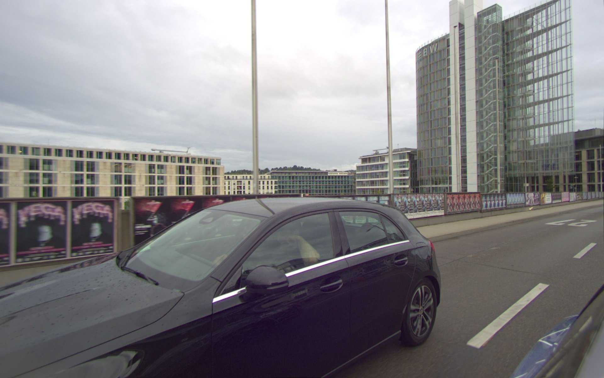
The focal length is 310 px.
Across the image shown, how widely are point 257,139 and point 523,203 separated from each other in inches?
779

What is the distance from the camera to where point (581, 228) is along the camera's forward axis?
39.1ft

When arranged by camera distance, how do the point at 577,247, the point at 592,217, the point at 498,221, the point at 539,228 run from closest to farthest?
1. the point at 577,247
2. the point at 539,228
3. the point at 498,221
4. the point at 592,217

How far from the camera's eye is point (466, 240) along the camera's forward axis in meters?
9.20

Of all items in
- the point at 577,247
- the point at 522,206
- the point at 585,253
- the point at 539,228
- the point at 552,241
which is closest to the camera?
the point at 585,253

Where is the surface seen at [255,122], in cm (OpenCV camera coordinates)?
(-99, -144, 738)

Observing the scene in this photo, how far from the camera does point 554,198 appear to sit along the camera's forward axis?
2549 centimetres

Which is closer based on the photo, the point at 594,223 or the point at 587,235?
the point at 587,235

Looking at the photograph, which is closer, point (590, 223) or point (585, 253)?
point (585, 253)

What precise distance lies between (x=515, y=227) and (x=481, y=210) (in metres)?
3.52

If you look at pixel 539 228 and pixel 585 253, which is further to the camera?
pixel 539 228

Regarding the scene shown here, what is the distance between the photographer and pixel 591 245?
27.0 ft

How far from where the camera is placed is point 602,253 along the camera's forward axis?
717cm

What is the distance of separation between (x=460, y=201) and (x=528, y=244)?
214 inches

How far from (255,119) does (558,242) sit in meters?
8.88

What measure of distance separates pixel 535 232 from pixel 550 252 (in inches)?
153

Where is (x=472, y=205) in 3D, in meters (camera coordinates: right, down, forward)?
(8.18, 0.90, 14.61)

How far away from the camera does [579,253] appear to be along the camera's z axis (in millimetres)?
7161

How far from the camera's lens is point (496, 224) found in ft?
40.7

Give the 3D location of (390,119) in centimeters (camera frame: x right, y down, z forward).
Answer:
(331, -228, 1121)

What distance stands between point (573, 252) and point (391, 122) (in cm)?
624

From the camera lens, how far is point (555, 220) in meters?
14.8

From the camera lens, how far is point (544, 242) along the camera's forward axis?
8.65m
